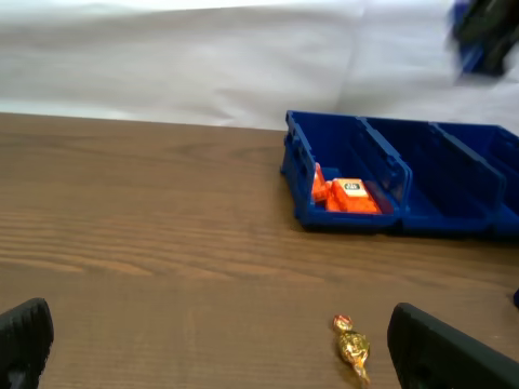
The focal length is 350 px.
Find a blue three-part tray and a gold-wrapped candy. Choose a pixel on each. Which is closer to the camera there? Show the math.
Blue three-part tray: at (456, 178), depth ≈ 40.7 cm
Gold-wrapped candy: at (351, 340), depth ≈ 26.7 cm
Compare the depths: 26.7 < 40.7
Answer: gold-wrapped candy
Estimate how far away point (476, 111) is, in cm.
58.4
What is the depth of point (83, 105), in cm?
58.2
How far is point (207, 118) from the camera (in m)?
0.59
